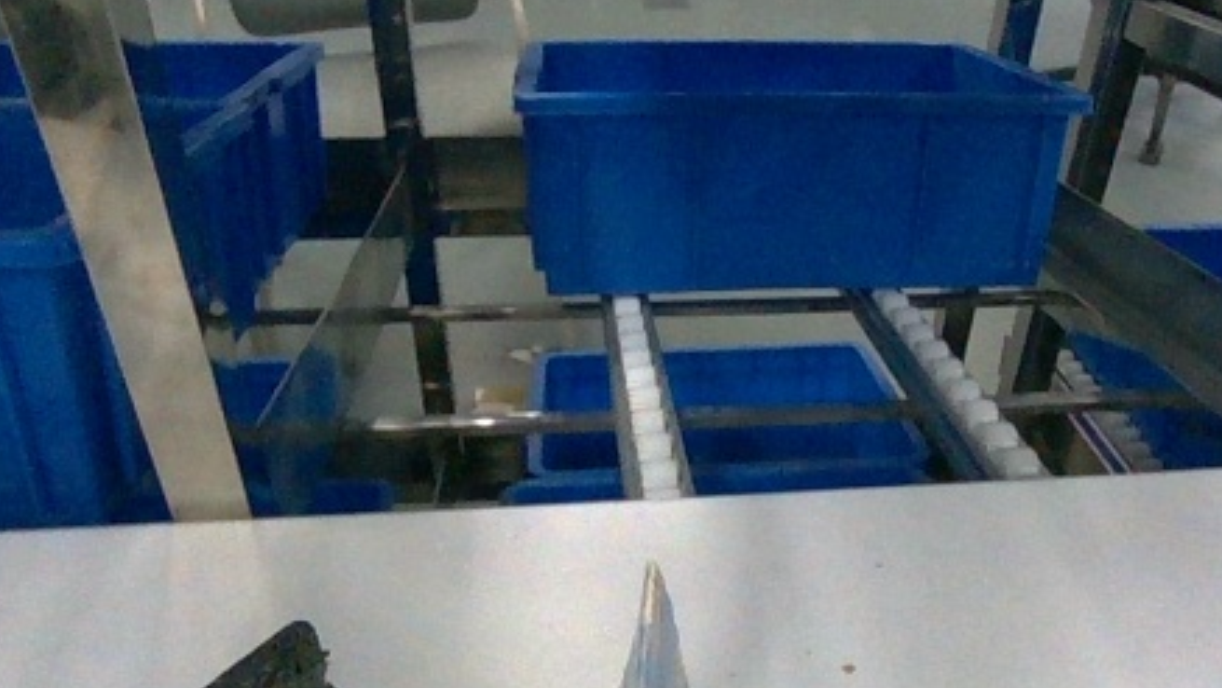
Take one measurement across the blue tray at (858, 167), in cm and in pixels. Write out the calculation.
Physical span ≈ 43.4 cm
Edges: (529, 167), (1055, 167)
Apparent span = 1055 − 529 = 526 px
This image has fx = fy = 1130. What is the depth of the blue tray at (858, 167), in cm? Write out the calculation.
Distance from the camera = focal length × physical span / apparent span = 1130 × 43.4 / 526 = 93.2 cm
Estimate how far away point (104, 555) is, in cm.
50.1
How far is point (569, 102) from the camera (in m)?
0.861
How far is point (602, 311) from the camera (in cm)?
95.6
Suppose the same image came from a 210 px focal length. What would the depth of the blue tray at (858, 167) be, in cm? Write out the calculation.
Distance from the camera = focal length × physical span / apparent span = 210 × 43.4 / 526 = 17.3 cm
